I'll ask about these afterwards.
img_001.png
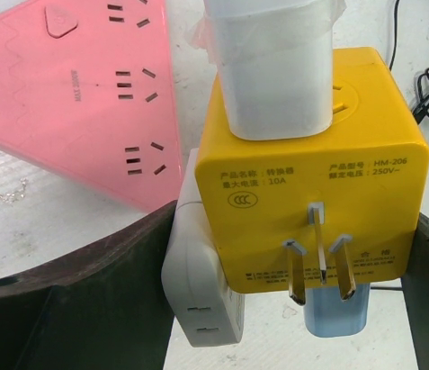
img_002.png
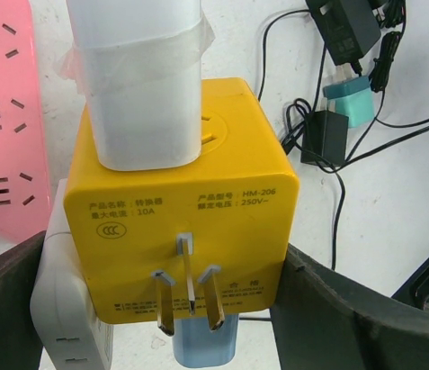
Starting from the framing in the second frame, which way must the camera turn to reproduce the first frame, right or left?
left

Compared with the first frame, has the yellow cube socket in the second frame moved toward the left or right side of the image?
left

